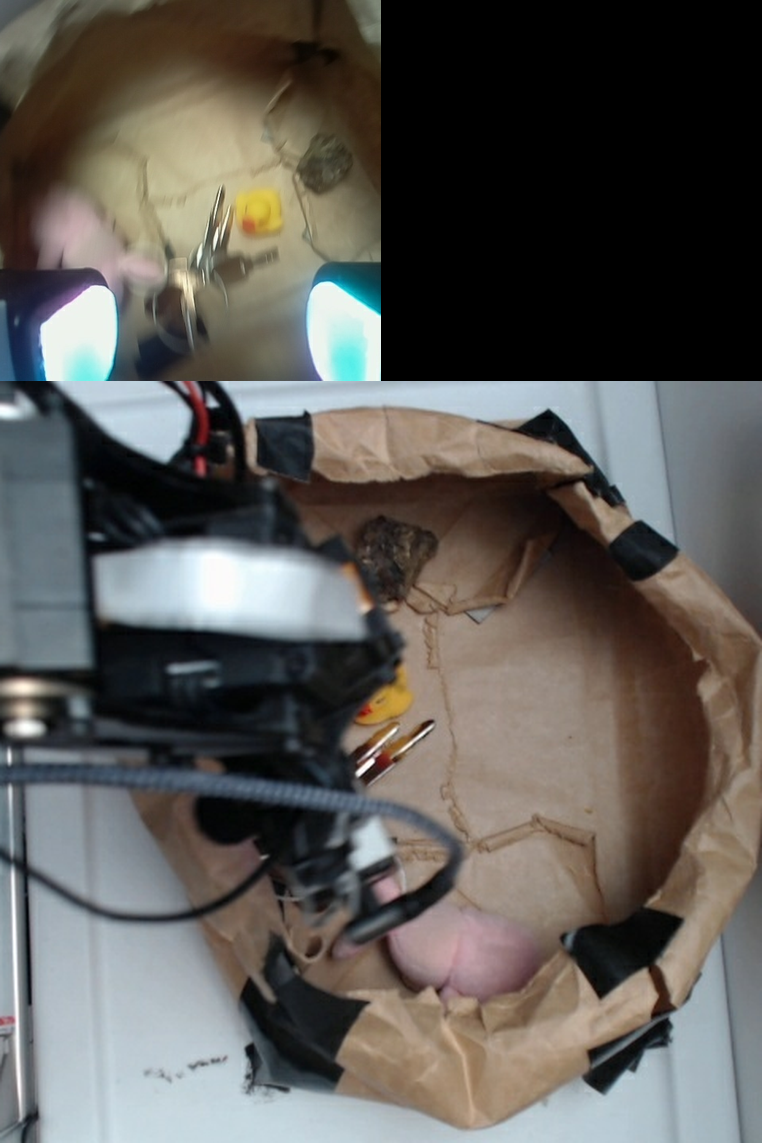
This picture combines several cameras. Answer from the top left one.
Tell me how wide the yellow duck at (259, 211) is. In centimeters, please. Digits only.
3.0
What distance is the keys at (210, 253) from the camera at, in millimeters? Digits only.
186
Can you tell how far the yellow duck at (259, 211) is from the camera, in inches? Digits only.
6.6
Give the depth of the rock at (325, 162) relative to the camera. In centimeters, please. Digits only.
16.8
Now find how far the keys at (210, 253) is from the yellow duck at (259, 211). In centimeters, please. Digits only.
4.7
